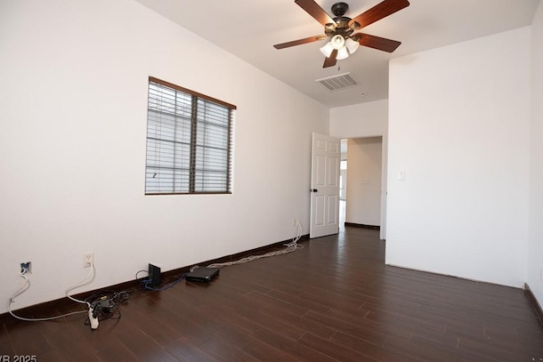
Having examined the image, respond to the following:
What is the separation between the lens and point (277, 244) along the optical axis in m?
4.29

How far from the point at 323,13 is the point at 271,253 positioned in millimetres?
3018

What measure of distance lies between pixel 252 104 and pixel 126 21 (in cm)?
178

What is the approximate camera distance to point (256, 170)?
388 centimetres

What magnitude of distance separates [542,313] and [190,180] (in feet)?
11.2

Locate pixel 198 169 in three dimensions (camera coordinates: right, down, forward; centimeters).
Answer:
(-89, -14, 317)

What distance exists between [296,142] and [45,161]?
138 inches

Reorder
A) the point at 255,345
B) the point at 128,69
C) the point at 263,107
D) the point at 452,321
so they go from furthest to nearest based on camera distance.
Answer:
the point at 263,107, the point at 128,69, the point at 452,321, the point at 255,345

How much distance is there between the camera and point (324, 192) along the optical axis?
5.16 meters

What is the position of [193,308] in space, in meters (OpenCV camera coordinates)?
(-0.63, 1.03, 2.12)

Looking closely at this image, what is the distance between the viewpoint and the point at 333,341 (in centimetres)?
169

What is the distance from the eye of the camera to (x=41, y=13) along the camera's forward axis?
1963 mm

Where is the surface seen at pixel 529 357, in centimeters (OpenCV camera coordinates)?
(154, 106, 157)

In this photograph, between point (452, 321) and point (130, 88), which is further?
point (130, 88)

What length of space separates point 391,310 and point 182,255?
83.9 inches

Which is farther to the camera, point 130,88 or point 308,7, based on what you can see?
point 130,88

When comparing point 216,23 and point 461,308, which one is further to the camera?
point 216,23

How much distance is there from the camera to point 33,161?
76.0 inches

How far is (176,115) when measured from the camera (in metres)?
2.92

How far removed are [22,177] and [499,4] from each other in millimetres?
4198

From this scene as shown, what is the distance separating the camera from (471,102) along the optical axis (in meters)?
2.97

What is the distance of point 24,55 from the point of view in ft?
6.22

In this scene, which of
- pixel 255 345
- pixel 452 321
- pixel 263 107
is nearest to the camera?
pixel 255 345
